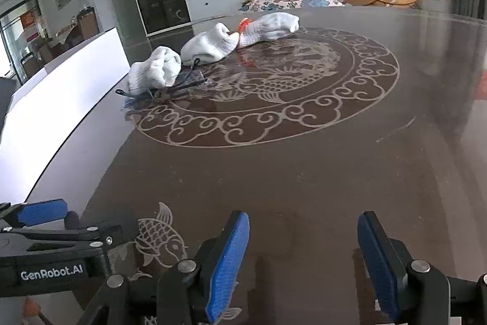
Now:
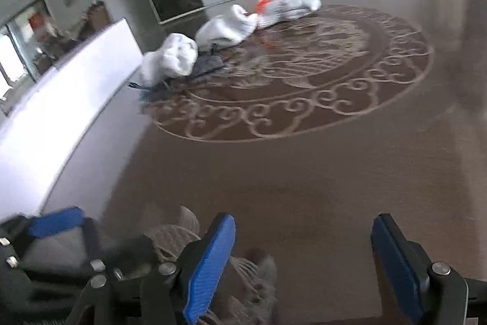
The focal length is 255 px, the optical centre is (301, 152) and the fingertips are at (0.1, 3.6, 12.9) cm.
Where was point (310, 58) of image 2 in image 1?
[284, 76]
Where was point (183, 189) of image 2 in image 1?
[162, 188]
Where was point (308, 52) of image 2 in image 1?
[283, 70]
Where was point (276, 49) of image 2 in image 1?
[254, 67]
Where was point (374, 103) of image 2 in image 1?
[336, 117]
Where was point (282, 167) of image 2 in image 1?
[250, 170]
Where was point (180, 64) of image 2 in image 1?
[165, 76]
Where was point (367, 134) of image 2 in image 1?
[328, 145]
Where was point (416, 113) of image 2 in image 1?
[376, 128]
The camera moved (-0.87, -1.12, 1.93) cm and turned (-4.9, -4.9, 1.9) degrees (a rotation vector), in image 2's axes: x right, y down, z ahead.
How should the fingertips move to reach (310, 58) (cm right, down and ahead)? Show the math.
Same point in image 1: (284, 76)
Lens distortion: small
Without the rotation = (284, 76) rotated by (4.9, 4.9, -1.9) degrees = (303, 52)
Parallax in x = 303 - 310 = -7 px, too small to triangulate
Depth ~ 26.2 cm
Right of the camera ~ 1.0 cm
Down from the camera ~ -10.2 cm
Offset = (right, down, depth) - fingertips = (1.0, -10.2, 26.2) - (0.1, 3.6, 12.9) = (0.9, -13.8, 13.3) cm
Between the fingers? no
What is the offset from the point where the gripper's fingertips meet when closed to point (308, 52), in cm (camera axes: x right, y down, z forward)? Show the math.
Same point in image 1: (283, 70)
Lens distortion: small
Without the rotation = (283, 70) rotated by (4.9, 4.9, -1.9) degrees = (301, 46)
Parallax in x = 301 - 308 = -7 px, too small to triangulate
Depth ~ 27.2 cm
Right of the camera ~ 0.9 cm
Down from the camera ~ -11.3 cm
Offset = (right, down, depth) - fingertips = (0.9, -11.3, 27.2) - (0.1, 3.6, 12.9) = (0.8, -14.9, 14.3) cm
Between the fingers? no
